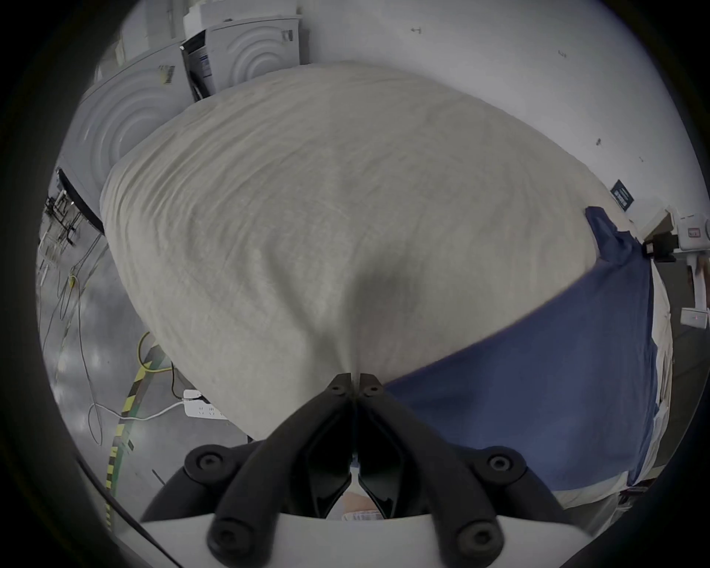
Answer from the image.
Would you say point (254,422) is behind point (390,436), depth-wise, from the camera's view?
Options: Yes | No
Yes
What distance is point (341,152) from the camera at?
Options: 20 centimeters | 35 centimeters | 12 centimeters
20 centimeters
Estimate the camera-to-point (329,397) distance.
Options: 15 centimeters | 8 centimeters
8 centimeters
